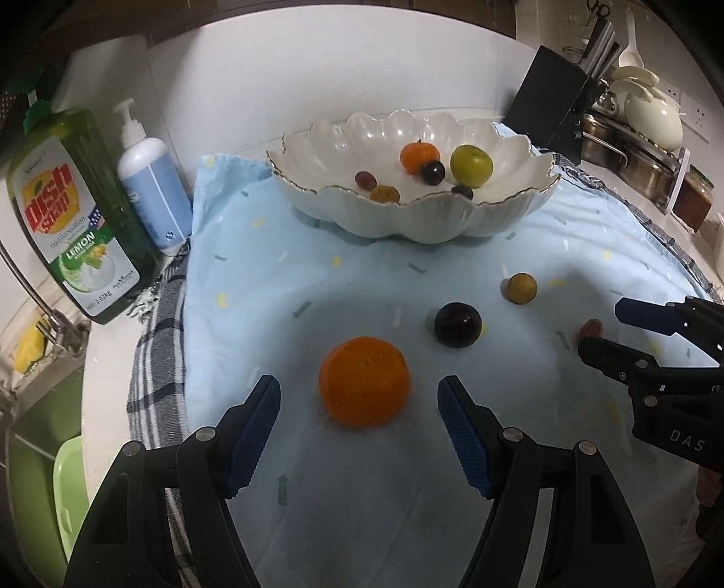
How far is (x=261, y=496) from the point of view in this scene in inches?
4.25

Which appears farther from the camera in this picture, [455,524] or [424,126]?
[424,126]

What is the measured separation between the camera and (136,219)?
0.204 metres

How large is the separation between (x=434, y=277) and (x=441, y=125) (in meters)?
0.260

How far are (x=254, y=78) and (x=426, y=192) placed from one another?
0.814ft

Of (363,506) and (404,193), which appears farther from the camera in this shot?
(404,193)

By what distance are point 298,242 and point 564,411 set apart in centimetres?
23.8

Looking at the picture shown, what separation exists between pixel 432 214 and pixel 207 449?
0.517ft

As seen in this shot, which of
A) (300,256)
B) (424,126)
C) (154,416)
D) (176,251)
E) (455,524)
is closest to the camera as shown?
(455,524)

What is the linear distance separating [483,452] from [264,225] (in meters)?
0.265

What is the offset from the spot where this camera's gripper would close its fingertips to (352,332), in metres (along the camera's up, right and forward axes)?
(0.020, -0.003, 0.039)

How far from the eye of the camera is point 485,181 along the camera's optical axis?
0.255 metres

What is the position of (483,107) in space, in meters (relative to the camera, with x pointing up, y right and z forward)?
(0.407, 0.256, 0.416)

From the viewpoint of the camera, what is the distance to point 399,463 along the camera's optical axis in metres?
0.118

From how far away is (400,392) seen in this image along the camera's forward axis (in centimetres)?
12.3

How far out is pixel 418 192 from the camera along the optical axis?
0.269 meters

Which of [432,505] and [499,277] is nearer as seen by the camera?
[432,505]

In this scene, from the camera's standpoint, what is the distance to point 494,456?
0.211 ft

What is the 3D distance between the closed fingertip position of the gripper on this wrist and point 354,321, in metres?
0.051

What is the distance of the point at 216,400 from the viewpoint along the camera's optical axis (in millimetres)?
143

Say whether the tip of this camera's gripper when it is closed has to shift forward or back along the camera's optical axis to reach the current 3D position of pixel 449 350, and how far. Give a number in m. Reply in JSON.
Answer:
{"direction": "forward", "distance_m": 0.027}

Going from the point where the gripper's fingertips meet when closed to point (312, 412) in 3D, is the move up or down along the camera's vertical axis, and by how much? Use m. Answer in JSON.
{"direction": "down", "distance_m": 0.021}

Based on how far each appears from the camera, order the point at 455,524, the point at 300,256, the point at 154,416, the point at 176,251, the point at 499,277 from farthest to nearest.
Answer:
1. the point at 176,251
2. the point at 300,256
3. the point at 499,277
4. the point at 154,416
5. the point at 455,524

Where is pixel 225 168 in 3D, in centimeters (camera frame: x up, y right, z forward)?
(16.2, -15.5, 26.9)

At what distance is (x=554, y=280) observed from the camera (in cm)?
18.4

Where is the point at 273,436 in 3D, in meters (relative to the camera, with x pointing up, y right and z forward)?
(-0.067, -0.044, 0.129)

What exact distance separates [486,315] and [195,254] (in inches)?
10.22
